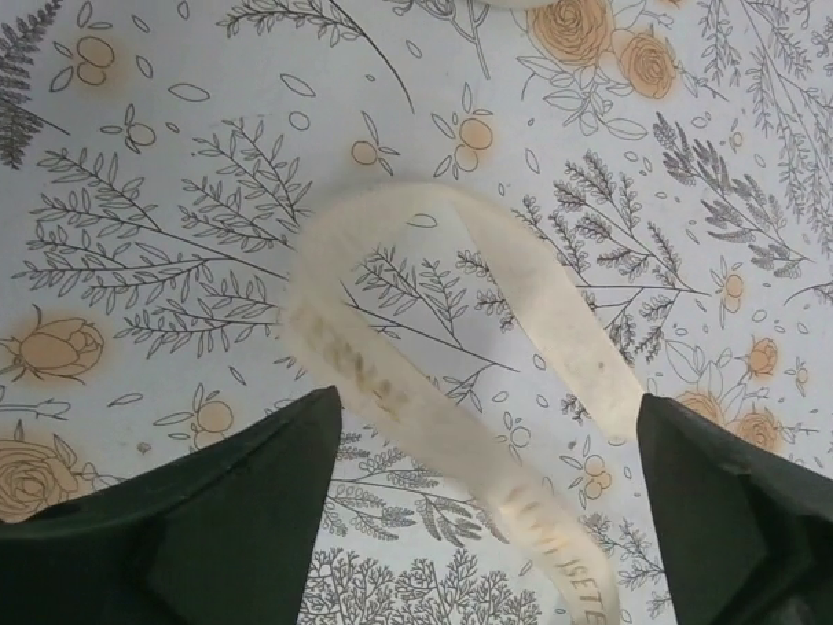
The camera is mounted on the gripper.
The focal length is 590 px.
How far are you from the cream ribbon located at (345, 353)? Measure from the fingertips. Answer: approximately 7.0 cm
